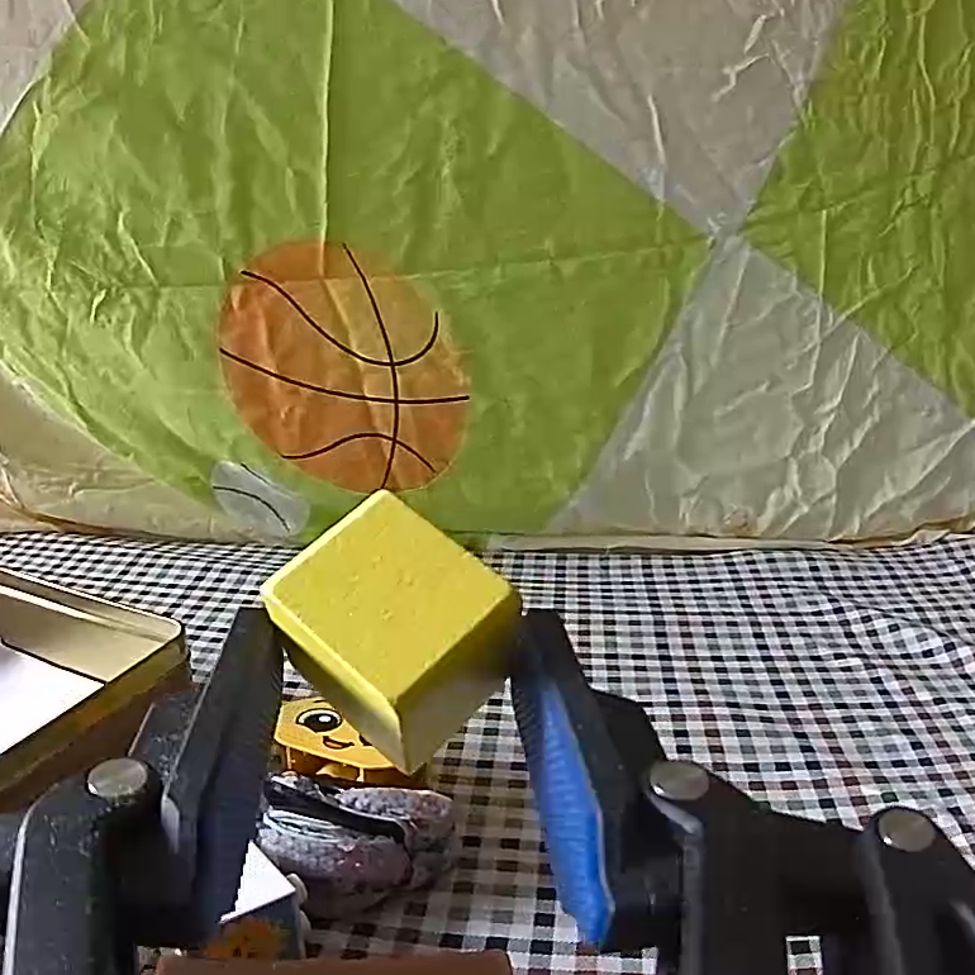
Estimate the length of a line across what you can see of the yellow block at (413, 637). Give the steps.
Actual span ≈ 3.3 cm
Edge pixels: (316, 541), (479, 703)
Span in pixels = sqrt((479 - 316)^2 + (703 - 541)^2) = 230 px
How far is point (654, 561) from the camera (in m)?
0.482
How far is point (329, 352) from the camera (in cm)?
47.1
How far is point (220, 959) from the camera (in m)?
0.166
